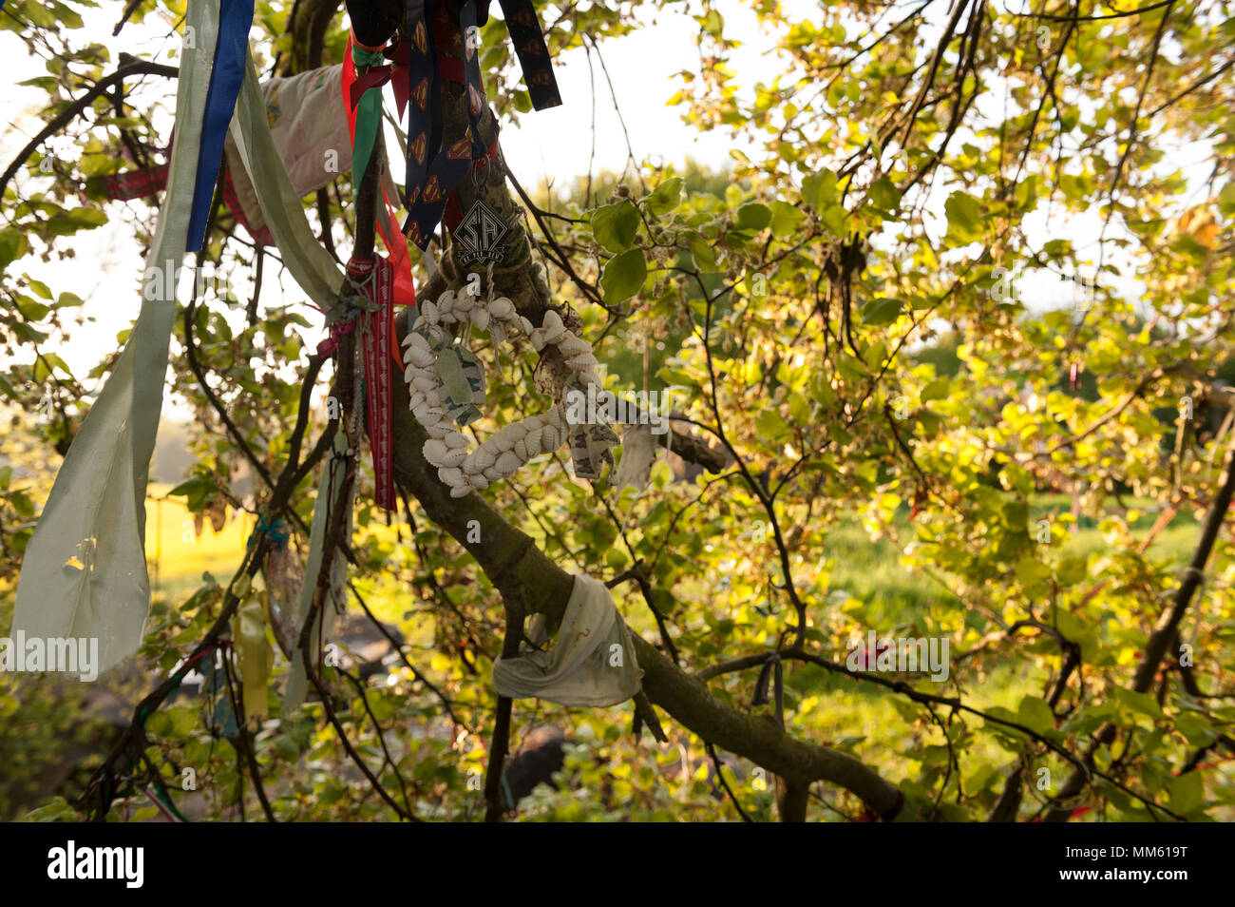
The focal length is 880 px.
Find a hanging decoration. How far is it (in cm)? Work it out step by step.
Pixel: (458, 409)
Edges: (411, 328), (597, 476)
Span in the image = sqrt((597 - 411)^2 + (476 - 328)^2) = 238 px
Real span: about 20.2 cm
Depth = focal length * real span / span in the image = 880 * 20.2 / 238 = 74.7 cm
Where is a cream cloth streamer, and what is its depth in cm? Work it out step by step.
Pixel: (576, 655)
Edges: (503, 695), (625, 627)
Span in the image = sqrt((625 - 503)^2 + (695 - 627)^2) = 140 px
Real span: about 13.6 cm
Depth = focal length * real span / span in the image = 880 * 13.6 / 140 = 85.5 cm
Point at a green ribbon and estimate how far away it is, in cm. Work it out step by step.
Pixel: (366, 118)
Edges: (358, 190), (370, 50)
Span in the image = sqrt((370 - 358)^2 + (190 - 50)^2) = 141 px
Real span: about 12.0 cm
Depth = focal length * real span / span in the image = 880 * 12.0 / 141 = 74.9 cm
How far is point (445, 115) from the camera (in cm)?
70.3
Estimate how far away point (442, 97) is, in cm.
70.1
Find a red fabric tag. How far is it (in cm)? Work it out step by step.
Pixel: (379, 372)
Edges: (377, 259), (384, 508)
Span in the image = sqrt((384 - 377)^2 + (508 - 259)^2) = 249 px
Real span: about 22.8 cm
Depth = focal length * real span / span in the image = 880 * 22.8 / 249 = 80.6 cm
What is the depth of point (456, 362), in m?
0.740
